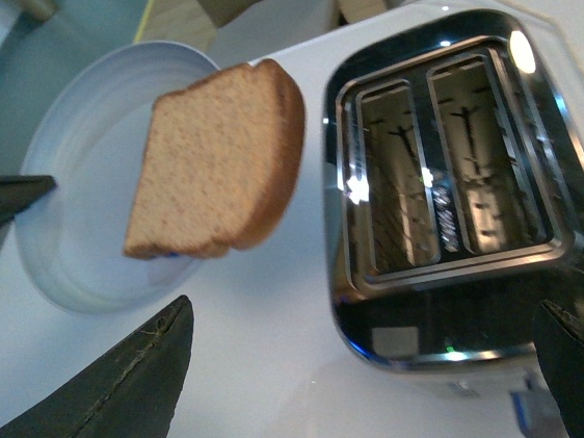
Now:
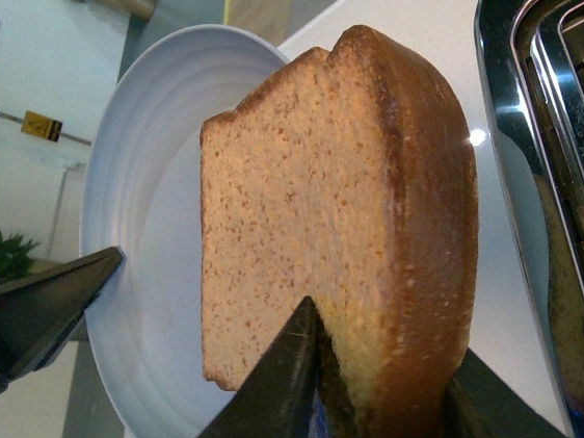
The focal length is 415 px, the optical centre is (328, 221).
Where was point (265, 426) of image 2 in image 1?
on the gripper
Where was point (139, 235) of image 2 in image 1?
[74, 173]
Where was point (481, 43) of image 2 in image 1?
[326, 99]
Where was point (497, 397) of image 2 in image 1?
on the gripper
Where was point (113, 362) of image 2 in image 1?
[33, 256]
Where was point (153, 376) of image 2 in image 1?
[66, 270]
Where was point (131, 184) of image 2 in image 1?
[77, 135]
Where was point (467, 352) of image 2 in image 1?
on the gripper
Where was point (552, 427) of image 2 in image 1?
on the gripper
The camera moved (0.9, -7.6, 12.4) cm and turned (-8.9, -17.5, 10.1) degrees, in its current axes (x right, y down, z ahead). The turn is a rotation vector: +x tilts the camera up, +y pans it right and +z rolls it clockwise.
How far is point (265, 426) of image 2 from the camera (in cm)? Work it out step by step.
In image 1: it moves with the camera, so can't triangulate
Depth ≈ 6.2 cm
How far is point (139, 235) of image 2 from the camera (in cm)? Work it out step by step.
In image 1: (74, 173)
Lens distortion: small
Corrected for the turn = (74, 173) rotated by (8.9, 17.5, -10.1) degrees = (212, 147)
Disparity in y = 147 − 235 = -88 px
Pixels from centre = 147 − 221 = -74 px
Depth = (focal length × move down − pixels from centre × move ahead) / disparity = (415 × (-7.6) − (-74) × 12.4) / (-88) = (-3154 − (-917.6)) / (-88) = -2236.4 / (-88) = 25.4 cm
